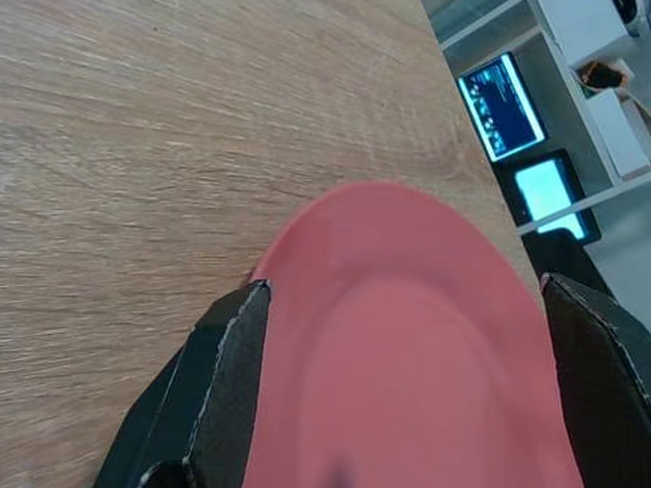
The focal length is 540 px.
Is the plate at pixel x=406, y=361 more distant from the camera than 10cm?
Yep.
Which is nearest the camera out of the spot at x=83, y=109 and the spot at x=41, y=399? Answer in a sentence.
The spot at x=41, y=399 is closer.
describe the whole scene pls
A pinkish-red plate sits between two dark gripper fingers, over a wooden surface with visible grain. In the upper right, past the edge of the wood, there are two lit screens and some white shelving with boxes on it.
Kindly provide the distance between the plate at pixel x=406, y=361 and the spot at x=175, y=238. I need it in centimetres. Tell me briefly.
Best guess: 9.7cm.
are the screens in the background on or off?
They're on, both lit up.
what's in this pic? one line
A wrist-camera view of a pinkish-red plate between black gripper fingers on a wood-grain surface, with lit screens and white shelves in the background.
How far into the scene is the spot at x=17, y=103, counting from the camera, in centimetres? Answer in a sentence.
I'd estimate 12.0cm.
